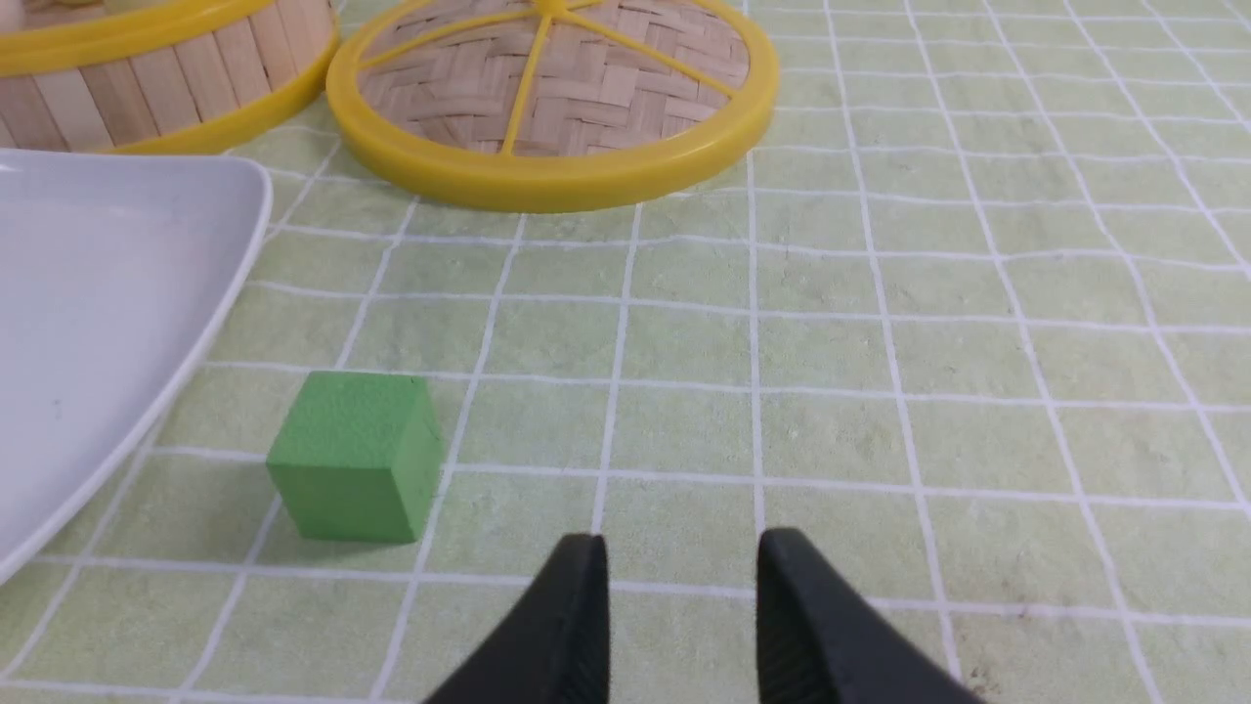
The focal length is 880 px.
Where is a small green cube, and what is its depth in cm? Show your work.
Location: (355, 456)
Edge pixels: (268, 452), (443, 461)
Size in pixels = √((443 - 268)² + (461 - 452)²) = 175 px
Real size ≈ 5.2 cm
Distance = focal length × real size / size in pixels = 880 × 5.2 / 175 = 26.1 cm
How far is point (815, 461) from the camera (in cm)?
28.1
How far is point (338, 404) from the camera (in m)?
0.25
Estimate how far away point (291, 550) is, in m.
0.26
